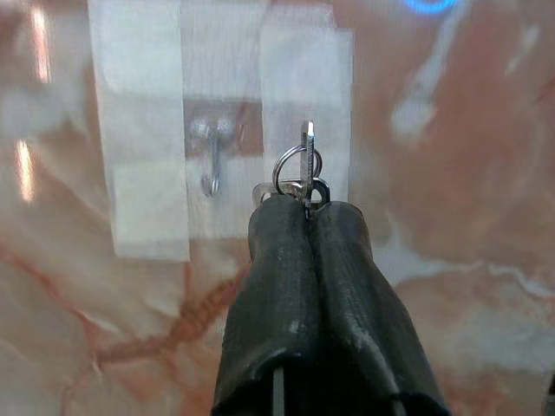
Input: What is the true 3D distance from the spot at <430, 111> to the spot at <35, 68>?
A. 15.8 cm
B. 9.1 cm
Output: A
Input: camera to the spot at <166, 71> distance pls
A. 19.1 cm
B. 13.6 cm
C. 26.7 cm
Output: B
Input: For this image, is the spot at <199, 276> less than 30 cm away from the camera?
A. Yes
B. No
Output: A
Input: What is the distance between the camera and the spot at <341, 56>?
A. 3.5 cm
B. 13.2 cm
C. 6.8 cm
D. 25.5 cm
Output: B
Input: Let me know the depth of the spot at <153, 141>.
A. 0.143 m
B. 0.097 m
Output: A
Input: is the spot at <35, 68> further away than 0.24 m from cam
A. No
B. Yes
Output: A
